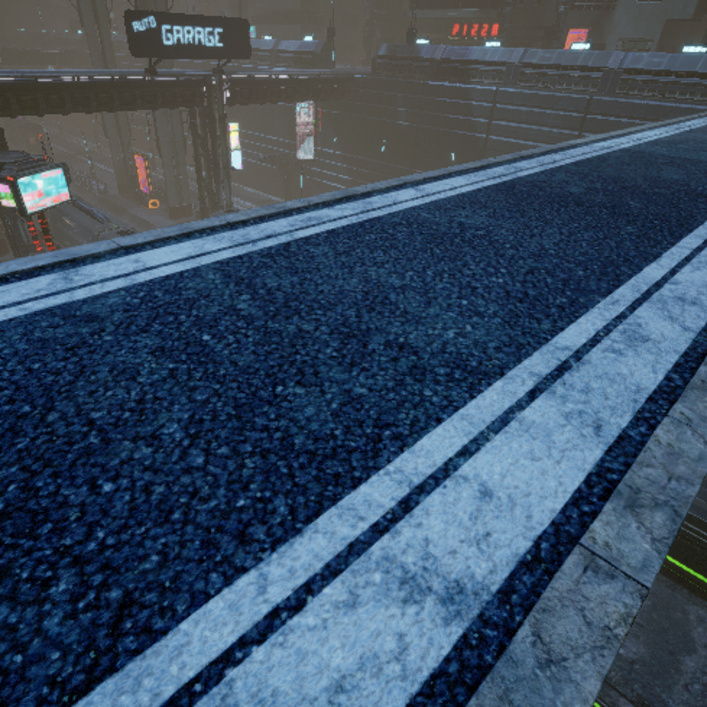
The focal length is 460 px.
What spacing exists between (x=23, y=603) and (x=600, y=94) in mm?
34533

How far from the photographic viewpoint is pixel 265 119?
4793 centimetres

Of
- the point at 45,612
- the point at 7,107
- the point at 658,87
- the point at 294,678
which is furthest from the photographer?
the point at 658,87

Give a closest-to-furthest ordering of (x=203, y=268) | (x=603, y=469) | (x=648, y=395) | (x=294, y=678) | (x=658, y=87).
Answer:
(x=294, y=678) < (x=603, y=469) < (x=648, y=395) < (x=203, y=268) < (x=658, y=87)

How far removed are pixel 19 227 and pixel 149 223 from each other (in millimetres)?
16592

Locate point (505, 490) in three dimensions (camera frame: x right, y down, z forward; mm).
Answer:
(713, 657, 2226)

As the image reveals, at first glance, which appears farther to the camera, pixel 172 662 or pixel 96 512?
pixel 96 512

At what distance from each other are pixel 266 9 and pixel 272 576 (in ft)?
234

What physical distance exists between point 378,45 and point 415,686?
59335 millimetres

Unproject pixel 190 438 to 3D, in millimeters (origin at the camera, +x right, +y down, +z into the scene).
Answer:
(-857, 448, 2348)

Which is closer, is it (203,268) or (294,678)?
(294,678)

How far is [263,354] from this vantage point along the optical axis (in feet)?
10.0

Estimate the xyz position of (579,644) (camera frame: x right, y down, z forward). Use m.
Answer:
(0.78, 1.02, 1.63)

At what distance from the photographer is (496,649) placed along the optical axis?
5.35 ft

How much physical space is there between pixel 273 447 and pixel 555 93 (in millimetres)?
33893

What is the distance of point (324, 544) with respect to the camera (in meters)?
1.90

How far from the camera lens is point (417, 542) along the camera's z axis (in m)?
1.94

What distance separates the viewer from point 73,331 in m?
3.13

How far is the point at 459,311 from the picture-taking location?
3.77 m

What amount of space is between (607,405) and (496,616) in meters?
1.65

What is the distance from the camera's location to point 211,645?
5.02 feet

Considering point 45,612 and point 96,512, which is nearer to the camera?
point 45,612

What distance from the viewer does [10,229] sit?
2574 centimetres
